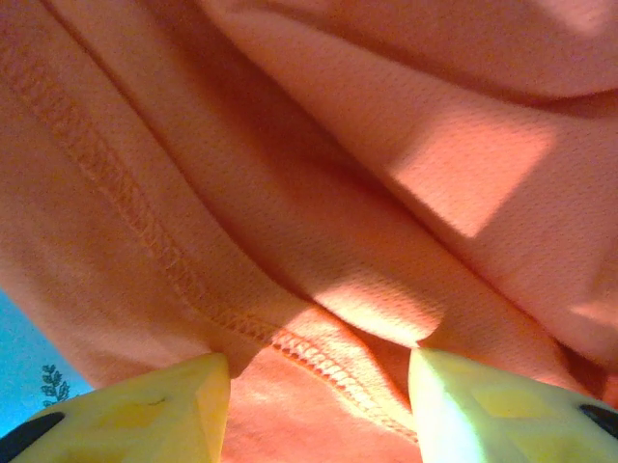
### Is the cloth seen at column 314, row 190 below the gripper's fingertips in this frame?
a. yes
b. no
b. no

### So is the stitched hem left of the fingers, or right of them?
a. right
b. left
b. left

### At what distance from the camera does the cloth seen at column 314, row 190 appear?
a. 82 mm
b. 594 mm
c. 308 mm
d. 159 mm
a. 82 mm

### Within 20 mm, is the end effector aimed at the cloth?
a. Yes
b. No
b. No

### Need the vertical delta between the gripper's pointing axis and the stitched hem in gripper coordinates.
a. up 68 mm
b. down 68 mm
a. up 68 mm

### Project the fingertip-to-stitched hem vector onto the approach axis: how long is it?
11 mm.

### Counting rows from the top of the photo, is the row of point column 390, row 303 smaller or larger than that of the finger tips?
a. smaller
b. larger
a. smaller

